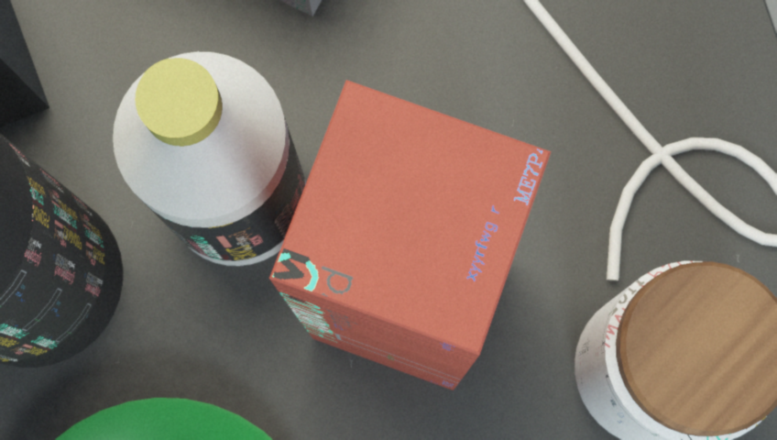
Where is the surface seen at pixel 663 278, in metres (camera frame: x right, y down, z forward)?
(0.109, 0.023, 0.499)

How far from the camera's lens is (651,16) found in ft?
2.11

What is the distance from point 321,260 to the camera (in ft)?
1.35

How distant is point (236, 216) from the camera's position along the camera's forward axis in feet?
1.68

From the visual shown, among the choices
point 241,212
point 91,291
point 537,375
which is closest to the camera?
point 241,212

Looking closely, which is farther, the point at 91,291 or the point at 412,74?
the point at 412,74

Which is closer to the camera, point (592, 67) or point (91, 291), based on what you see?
point (91, 291)

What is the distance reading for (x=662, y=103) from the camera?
2.079 ft

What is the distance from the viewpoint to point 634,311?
0.50 meters

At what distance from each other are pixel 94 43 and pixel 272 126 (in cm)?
18.3

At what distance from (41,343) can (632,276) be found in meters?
0.28

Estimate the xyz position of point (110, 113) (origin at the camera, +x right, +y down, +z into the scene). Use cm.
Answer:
(-14.0, -5.4, 63.6)

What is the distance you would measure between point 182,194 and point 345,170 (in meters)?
0.10

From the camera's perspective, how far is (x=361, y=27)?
0.64m

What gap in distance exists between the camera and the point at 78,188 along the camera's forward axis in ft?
2.06

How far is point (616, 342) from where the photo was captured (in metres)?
0.51
